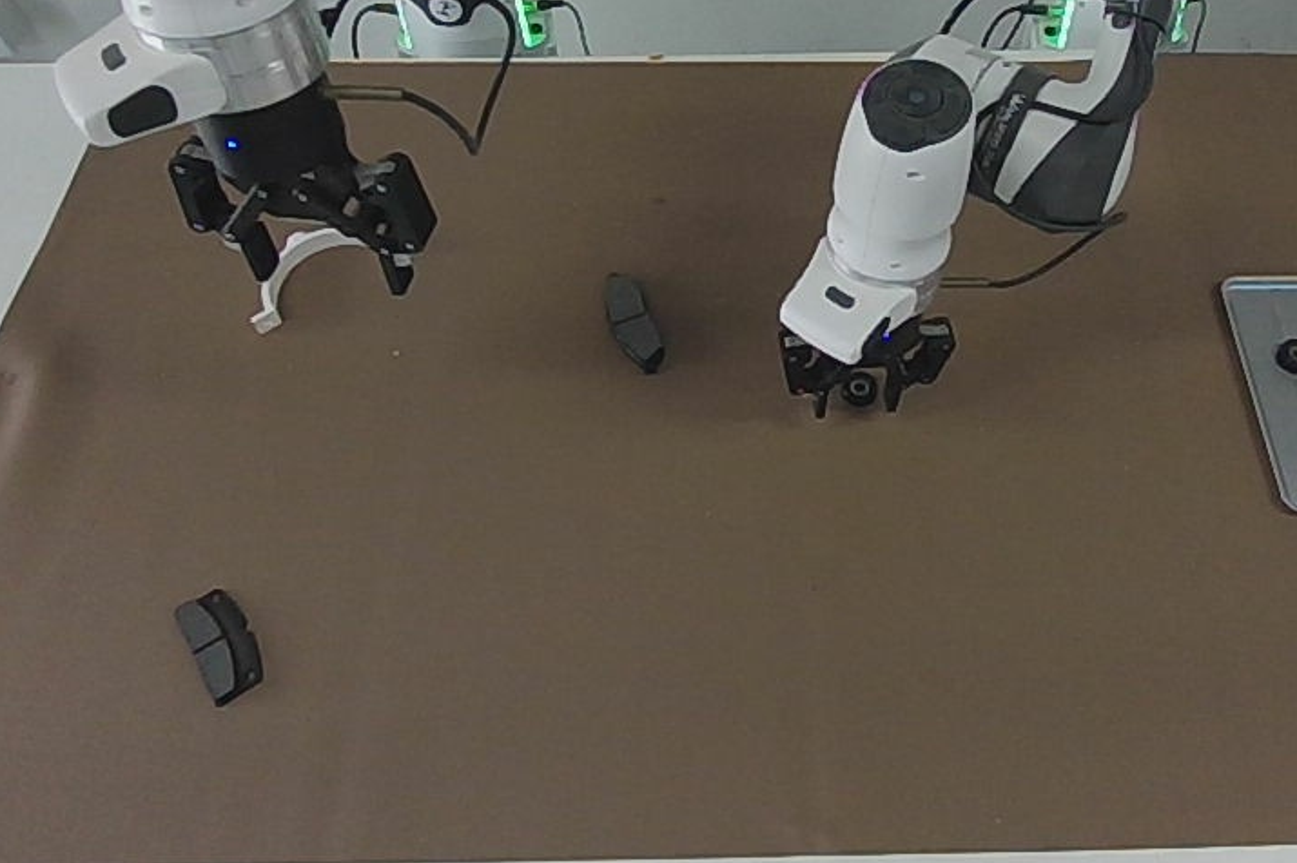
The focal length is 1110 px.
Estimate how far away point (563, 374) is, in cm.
100.2
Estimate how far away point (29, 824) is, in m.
0.780
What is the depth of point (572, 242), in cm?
109.5
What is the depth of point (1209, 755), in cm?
82.2
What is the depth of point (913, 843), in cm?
78.7
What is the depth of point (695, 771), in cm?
80.8
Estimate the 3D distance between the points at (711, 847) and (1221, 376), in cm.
58.9
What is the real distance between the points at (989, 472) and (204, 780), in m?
0.640
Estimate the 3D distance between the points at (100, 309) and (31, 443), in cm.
13.9
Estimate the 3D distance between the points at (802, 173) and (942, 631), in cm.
48.8
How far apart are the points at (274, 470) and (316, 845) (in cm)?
30.5
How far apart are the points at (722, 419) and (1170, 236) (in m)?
0.481
